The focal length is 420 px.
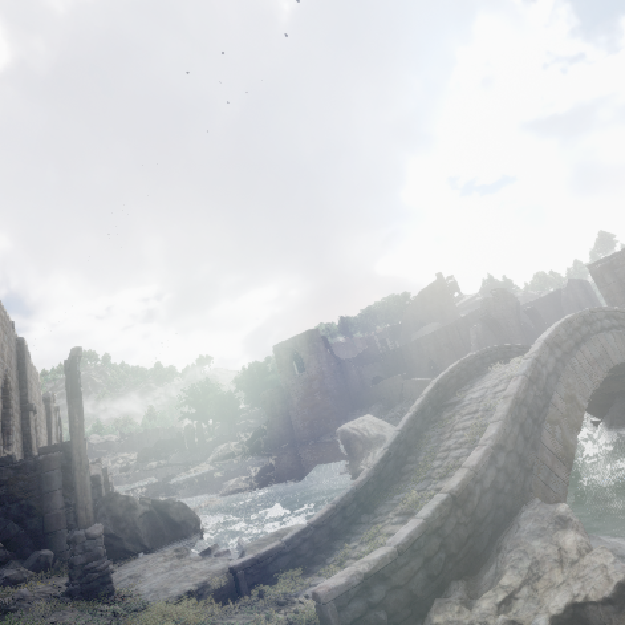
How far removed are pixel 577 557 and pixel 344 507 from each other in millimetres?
5967

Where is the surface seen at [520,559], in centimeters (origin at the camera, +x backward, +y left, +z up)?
(-638, -301, -351)

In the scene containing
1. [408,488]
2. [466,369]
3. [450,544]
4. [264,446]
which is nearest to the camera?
[450,544]

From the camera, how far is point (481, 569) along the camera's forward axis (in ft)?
23.3

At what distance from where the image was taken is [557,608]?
4925mm

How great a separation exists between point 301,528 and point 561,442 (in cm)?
600

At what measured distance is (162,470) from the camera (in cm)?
7513

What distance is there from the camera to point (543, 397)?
9.69 meters

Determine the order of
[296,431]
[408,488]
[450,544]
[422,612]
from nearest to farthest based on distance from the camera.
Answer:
[422,612]
[450,544]
[408,488]
[296,431]

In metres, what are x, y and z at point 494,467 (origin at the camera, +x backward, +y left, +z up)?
(-8.27, -3.47, -2.91)

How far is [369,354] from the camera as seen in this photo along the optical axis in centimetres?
5678

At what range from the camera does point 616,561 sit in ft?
16.0

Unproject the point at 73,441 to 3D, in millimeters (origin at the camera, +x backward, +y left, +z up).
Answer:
(-9651, 5155, -2742)

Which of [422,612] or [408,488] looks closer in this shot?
[422,612]

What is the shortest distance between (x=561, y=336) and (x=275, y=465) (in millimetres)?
38670

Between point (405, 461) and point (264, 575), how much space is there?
4.51 m

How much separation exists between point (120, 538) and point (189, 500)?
991 inches

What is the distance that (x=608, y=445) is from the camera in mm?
14705

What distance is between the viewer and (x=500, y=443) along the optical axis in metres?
8.58

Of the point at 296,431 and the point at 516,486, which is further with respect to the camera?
the point at 296,431

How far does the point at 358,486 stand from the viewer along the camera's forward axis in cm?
1095

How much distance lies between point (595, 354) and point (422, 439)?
16.8 feet
